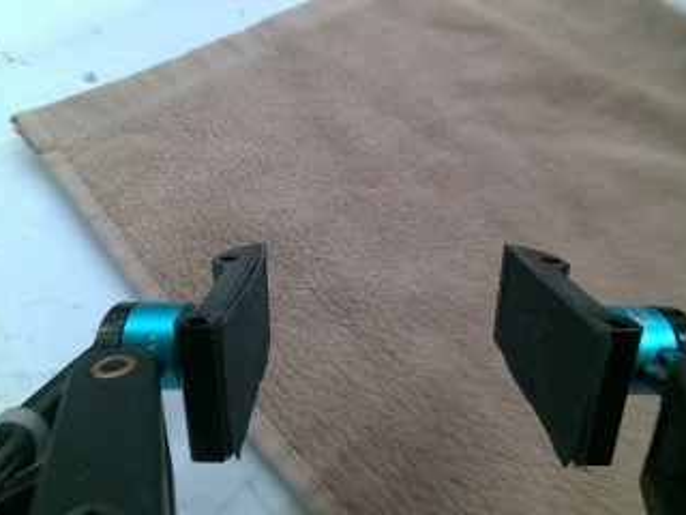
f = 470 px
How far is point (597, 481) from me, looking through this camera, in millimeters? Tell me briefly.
In camera coordinates, point (597, 481) has a depth of 134 mm.

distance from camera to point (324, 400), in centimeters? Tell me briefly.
From the viewpoint of this photo, point (324, 400) is 13.7 cm away.

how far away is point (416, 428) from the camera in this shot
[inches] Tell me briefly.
Measured from the camera, point (416, 428) is 5.4 in away.

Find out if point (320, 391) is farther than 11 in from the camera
No.

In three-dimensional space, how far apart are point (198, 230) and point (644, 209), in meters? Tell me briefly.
The 3D distance between point (198, 230) and point (644, 209) comes to 0.183 m.

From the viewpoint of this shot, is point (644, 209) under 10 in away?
Yes.

